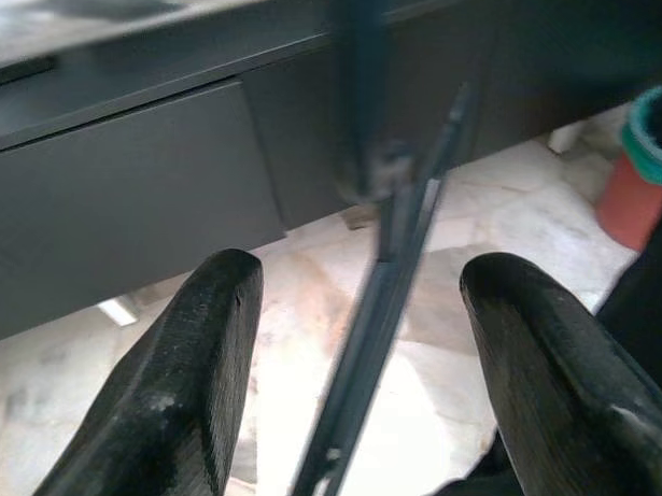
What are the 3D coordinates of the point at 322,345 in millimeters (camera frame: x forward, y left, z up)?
(896, 18, -199)

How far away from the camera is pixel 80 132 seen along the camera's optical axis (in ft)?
1.642

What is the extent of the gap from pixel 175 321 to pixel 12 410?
1.088 meters

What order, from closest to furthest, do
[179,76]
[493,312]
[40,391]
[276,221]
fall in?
[493,312], [179,76], [276,221], [40,391]

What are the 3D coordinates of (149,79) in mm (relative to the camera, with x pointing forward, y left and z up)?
(529, 221, 205)

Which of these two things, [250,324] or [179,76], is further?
[179,76]

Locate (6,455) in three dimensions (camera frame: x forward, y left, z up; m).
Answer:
(0.852, 0.624, -0.400)

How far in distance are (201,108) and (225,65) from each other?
0.192 feet

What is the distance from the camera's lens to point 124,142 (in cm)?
52.8

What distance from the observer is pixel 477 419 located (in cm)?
79.1

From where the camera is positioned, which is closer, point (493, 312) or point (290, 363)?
point (493, 312)

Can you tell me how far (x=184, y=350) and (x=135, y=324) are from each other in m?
0.992

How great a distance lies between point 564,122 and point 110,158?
0.808 metres

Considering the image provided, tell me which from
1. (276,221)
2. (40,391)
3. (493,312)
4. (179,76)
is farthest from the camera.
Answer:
(40,391)

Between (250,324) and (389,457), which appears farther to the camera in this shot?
(389,457)

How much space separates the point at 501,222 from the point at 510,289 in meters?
0.999

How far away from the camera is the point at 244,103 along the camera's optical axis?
551 mm

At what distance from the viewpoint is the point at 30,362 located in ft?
3.112

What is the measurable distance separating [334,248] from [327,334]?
20.7cm

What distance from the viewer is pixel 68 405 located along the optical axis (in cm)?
88.7

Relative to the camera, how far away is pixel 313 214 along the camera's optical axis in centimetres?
77.2

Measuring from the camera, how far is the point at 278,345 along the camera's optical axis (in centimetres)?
90.8

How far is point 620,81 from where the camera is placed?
2.771 feet
